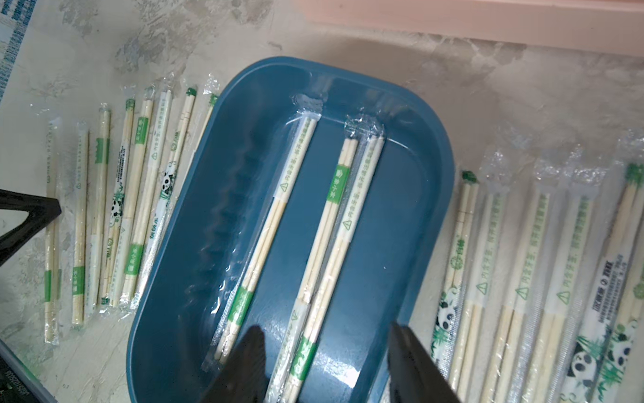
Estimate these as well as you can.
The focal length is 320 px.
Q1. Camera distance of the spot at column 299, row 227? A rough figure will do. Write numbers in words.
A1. two hundred fifty-nine millimetres

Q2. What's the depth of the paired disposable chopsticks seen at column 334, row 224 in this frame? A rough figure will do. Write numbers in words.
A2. two hundred forty-six millimetres

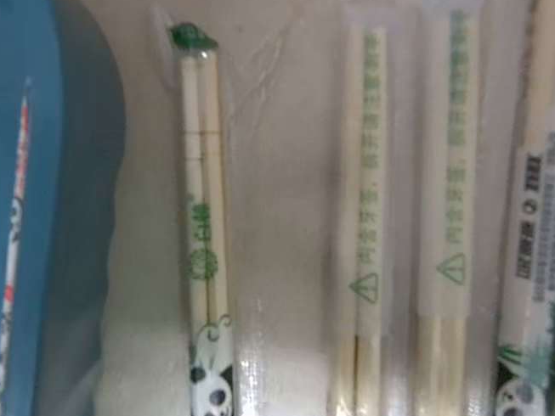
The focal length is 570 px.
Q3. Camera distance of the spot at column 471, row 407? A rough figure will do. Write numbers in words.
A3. one hundred forty-seven millimetres

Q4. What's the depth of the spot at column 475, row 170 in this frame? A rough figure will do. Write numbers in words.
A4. one hundred forty-one millimetres

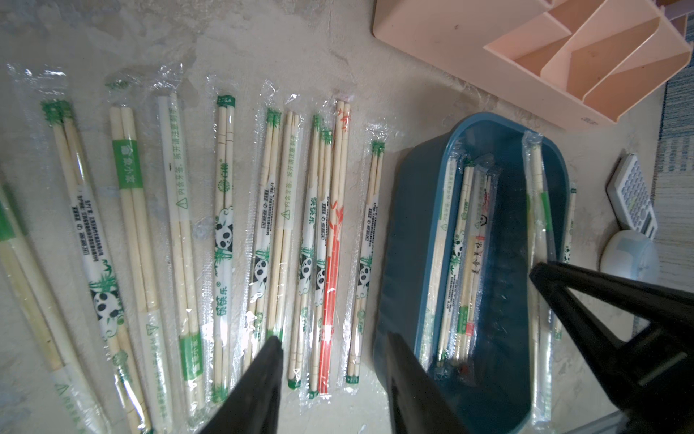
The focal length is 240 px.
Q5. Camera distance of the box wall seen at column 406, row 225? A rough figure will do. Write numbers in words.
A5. one hundred ninety-one millimetres

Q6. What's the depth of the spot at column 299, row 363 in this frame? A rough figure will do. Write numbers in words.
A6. one hundred ninety-two millimetres

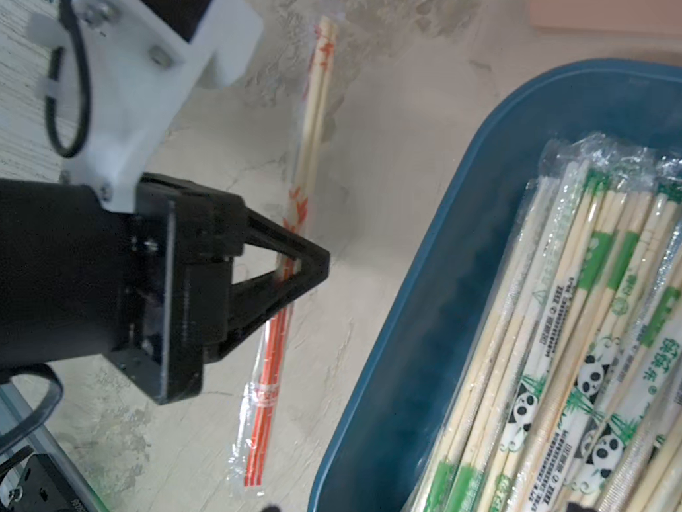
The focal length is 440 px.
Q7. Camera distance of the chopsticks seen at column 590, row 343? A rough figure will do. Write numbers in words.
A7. one hundred eighty-eight millimetres

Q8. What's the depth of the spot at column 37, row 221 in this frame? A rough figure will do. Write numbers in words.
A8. one hundred fifty-seven millimetres

